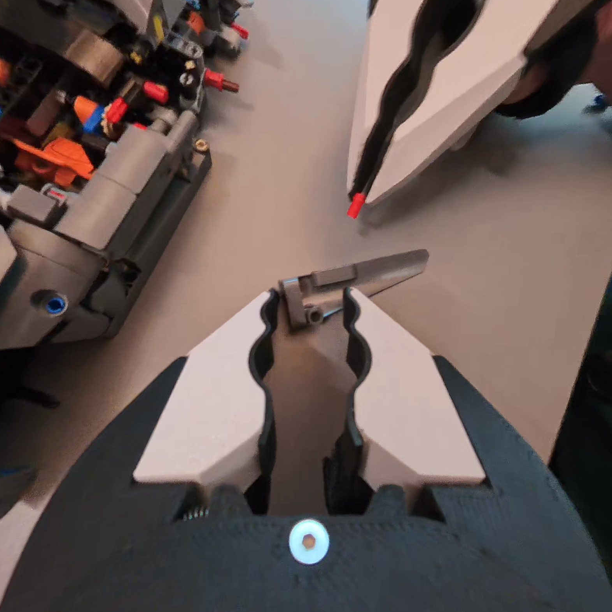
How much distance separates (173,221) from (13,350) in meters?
0.081

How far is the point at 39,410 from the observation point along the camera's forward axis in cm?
12.8

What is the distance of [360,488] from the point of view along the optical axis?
0.136 m

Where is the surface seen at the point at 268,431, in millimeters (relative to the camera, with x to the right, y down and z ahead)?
(-8, 29, 71)

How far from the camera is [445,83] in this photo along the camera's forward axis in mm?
114

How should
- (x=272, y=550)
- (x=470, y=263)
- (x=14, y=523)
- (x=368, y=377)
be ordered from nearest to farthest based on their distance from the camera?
(x=272, y=550) < (x=368, y=377) < (x=14, y=523) < (x=470, y=263)

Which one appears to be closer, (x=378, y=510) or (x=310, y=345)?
(x=378, y=510)

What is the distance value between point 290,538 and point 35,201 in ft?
0.379

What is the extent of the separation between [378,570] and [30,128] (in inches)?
7.28

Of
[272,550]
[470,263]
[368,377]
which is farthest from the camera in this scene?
[470,263]

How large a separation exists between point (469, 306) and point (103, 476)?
178 mm

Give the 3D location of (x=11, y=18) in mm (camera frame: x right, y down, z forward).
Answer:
(-106, -103, 122)

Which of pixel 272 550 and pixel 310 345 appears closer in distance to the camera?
pixel 272 550

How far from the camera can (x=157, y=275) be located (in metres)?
0.150

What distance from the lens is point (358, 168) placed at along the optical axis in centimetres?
13.0

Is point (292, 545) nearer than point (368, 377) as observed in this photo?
Yes

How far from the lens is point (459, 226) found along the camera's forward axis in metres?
0.186

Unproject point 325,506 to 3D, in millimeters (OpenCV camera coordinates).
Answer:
(9, 91, 136)

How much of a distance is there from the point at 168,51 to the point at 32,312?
0.424 ft

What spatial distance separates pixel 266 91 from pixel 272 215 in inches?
3.01

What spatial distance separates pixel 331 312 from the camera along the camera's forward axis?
153mm

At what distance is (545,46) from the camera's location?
4.10 inches

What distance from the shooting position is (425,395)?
0.078 m
